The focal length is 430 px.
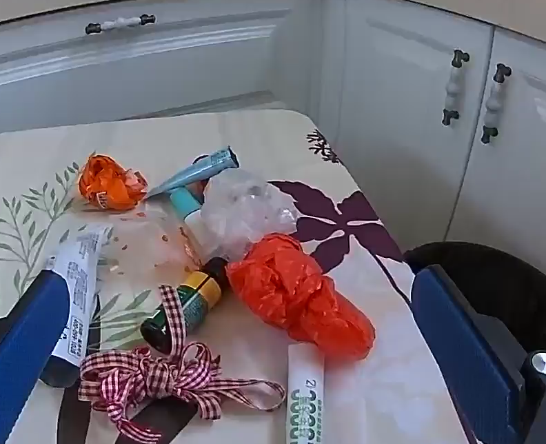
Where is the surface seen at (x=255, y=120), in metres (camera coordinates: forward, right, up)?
(0.473, -0.020, 0.115)

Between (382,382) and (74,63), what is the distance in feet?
2.131

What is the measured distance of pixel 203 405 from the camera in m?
0.187

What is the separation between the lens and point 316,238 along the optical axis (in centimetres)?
31.1

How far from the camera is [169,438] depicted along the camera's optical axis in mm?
187

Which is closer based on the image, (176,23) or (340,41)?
(176,23)

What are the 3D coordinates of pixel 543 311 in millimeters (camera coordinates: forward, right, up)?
(492, 374, -137)

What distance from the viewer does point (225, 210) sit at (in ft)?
0.853

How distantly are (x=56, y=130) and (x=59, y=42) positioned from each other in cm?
23.1

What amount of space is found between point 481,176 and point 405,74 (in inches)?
8.56

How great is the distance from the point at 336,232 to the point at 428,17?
455 millimetres

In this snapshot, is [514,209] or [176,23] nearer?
[514,209]

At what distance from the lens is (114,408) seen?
0.170 m

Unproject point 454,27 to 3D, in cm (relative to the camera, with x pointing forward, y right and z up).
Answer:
(53.8, 27.7, 27.5)

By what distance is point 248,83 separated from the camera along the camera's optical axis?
80.2 centimetres

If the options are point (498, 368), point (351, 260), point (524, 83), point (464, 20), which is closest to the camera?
point (498, 368)

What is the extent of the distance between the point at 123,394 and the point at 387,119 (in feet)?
2.258

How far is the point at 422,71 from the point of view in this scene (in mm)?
632

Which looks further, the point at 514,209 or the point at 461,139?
the point at 461,139

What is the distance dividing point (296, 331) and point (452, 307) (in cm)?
14.0

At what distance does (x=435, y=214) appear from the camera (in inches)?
28.11

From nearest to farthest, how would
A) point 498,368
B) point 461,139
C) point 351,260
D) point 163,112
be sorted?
point 498,368, point 351,260, point 461,139, point 163,112

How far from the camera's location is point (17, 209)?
0.325 meters
